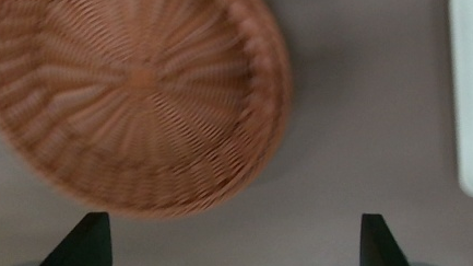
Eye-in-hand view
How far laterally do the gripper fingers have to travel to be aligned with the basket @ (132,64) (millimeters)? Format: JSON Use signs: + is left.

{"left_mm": 125}

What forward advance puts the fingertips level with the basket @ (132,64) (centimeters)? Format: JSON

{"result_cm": 27.0}

